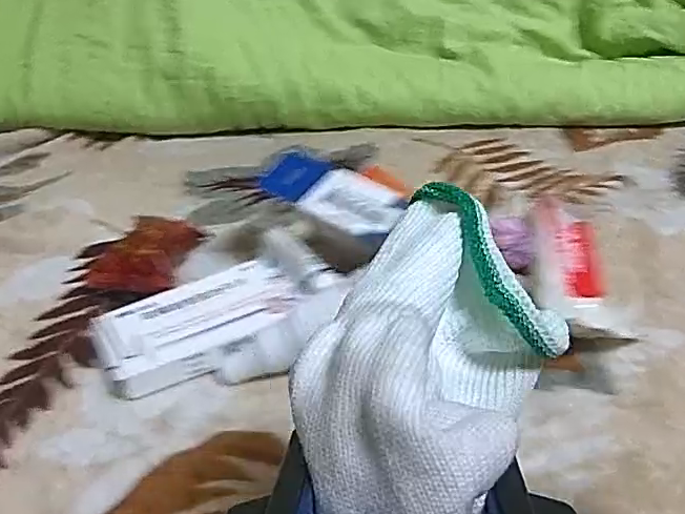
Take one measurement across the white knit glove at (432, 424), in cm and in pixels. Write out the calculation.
True size ≈ 4.2 cm
Endpoints: (291, 370), (515, 456)
Apparent size = √((515 - 291)² + (456 - 370)²) = 240 px
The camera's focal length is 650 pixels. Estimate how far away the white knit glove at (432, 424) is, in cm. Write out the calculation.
Distance = focal length × true size / apparent size = 650 × 4.2 / 240 = 11.4 cm
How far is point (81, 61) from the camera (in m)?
0.487
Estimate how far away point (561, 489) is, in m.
0.245
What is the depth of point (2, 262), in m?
0.334
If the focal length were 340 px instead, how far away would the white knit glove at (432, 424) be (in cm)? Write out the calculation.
Distance = focal length × true size / apparent size = 340 × 4.2 / 240 = 6.0 cm
